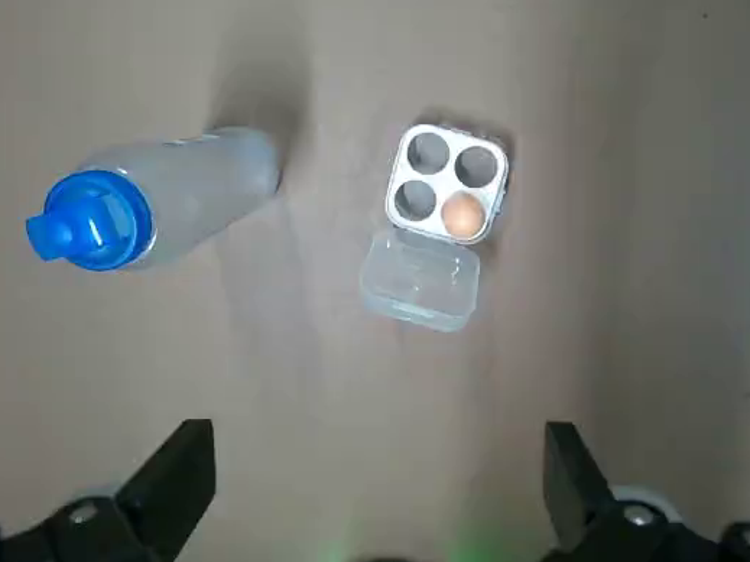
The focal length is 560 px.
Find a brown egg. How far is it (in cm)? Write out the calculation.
Position in the image: (463, 211)
Edges: (447, 200), (478, 231)
Size in pixels = sqrt((478 - 447)^2 + (231 - 200)^2) = 44 px
Physical size ≈ 4.2 cm
Distance = focal length * physical size / size in pixels = 560 * 4.2 / 44 = 53.5 cm
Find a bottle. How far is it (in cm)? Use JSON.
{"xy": [139, 204], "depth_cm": 34.7}
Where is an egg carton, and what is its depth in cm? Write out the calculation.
Position in the image: (441, 161)
Edges: (393, 168), (502, 199)
Size in pixels = sqrt((502 - 393)^2 + (199 - 168)^2) = 113 px
Physical size ≈ 10.6 cm
Distance = focal length * physical size / size in pixels = 560 * 10.6 / 113 = 52.5 cm
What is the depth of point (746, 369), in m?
0.588
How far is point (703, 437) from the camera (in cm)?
61.2
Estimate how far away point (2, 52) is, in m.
0.558
